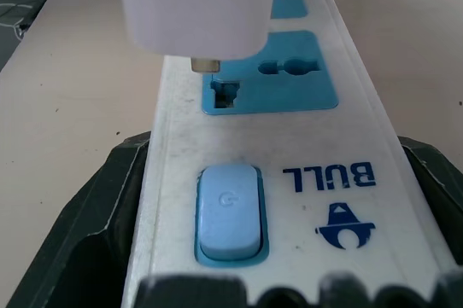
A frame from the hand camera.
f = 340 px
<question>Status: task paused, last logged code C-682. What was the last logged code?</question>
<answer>The last logged code was C-682.</answer>
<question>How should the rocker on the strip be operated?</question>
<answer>Press one end gently.</answer>
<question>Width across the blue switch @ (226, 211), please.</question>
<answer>1.1 cm</answer>
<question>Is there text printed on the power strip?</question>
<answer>Yes, the word BULL is printed on it, upside down in this view.</answer>
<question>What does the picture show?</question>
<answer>A white power strip with blue parts and printed markings lies on a light surface, with a pale object above it and dark gripper parts at the edges.</answer>
